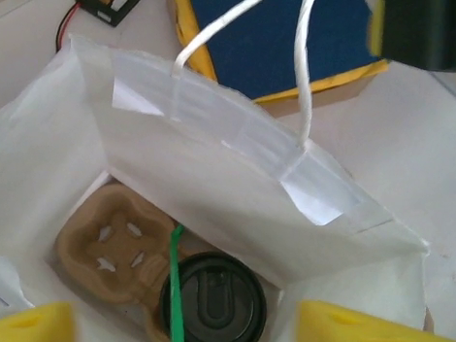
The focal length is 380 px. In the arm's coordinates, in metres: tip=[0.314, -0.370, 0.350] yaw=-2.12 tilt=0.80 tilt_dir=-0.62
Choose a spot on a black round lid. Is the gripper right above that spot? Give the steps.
Black round lid: pixel (223, 302)
Where the gripper would land: (163, 319)
Gap right in the image ≈ 0.047 m
Gap up in the image ≈ 0.013 m
Image right, in the arm's axes = (cos(yaw), sin(yaw)) = (cos(-2.12), sin(-2.12)) = (-0.522, -0.853)
Image up, in the arm's axes = (-sin(yaw), cos(yaw)) = (0.853, -0.522)
Move = gap right × image right + gap up × image up = 0.047 × (-0.522, -0.853) + 0.013 × (0.853, -0.522) = (-0.013, -0.047) m
Target = tip + move = (0.314, -0.370) + (-0.013, -0.047) = (0.301, -0.417) m
Length of the move = √((-0.013)² + (-0.047)²) = 0.049 m
Lined up (within 0.02 m)? 0.049 ≥ 0.02, so no
